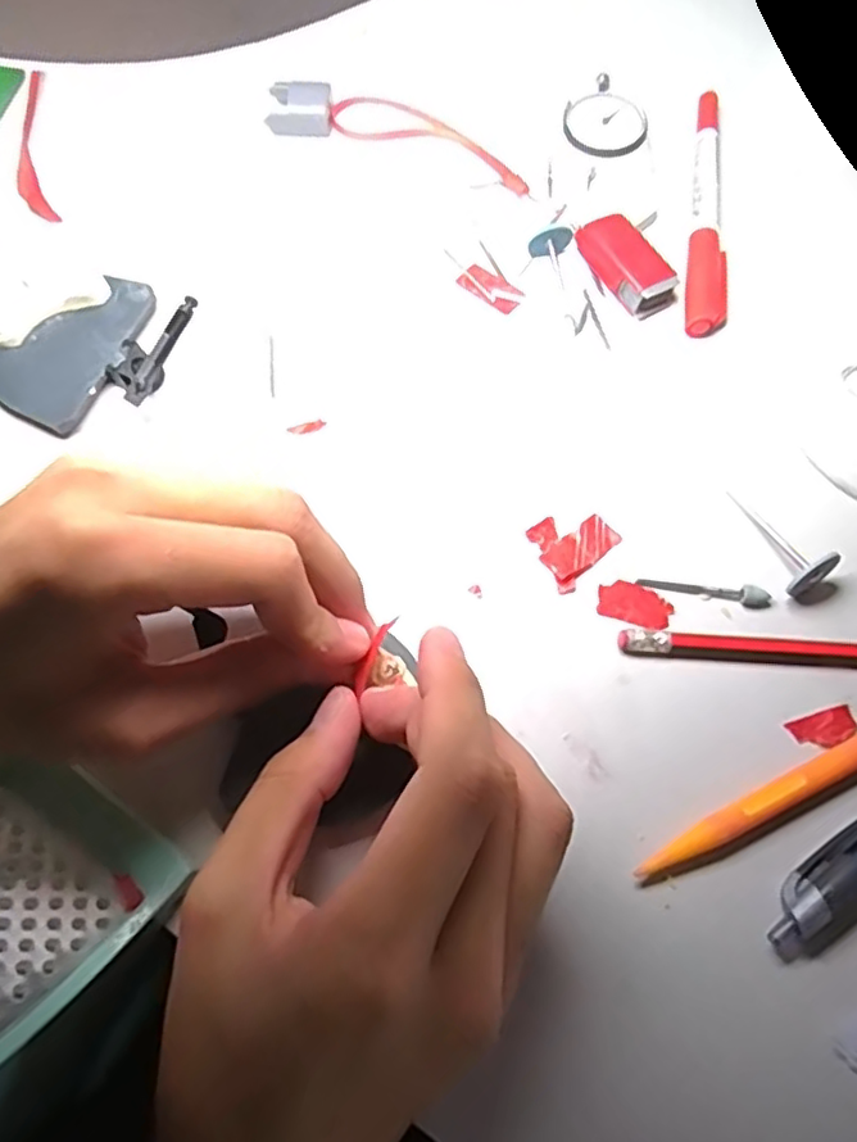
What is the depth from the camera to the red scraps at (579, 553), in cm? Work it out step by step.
Edges: (559, 592), (617, 533)
Real size across the view ≈ 3.0 cm
Size in pixels = √((617 - 559)² + (592 - 533)²) = 83 px
Focal length ≈ 730 px
Distance = focal length · real size / size in pixels = 730 · 3.0 / 83 = 26.4 cm
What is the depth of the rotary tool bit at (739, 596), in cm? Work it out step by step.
Edges: (639, 579), (771, 605)
Real size across the view ≈ 4.8 cm
Size in pixels = √((771 - 639)² + (605 - 579)²) = 135 px
Distance = focal length · real size / size in pixels = 730 · 4.8 / 135 = 26.0 cm
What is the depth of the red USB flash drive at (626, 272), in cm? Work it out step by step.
Edges: (590, 221), (664, 307)
Real size across the view ≈ 4.7 cm
Size in pixels = √((664 - 590)² + (307 - 221)²) = 113 px
Distance = focal length · real size / size in pixels = 730 · 4.7 / 113 = 30.4 cm
